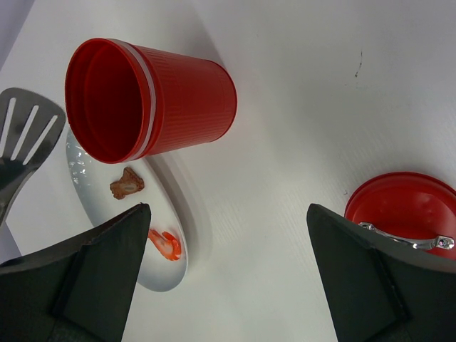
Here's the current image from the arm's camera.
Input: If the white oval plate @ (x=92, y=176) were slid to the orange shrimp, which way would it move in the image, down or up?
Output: down
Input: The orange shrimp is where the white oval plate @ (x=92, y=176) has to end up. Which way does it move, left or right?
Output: right
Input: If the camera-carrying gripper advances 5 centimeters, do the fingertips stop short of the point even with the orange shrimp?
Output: yes
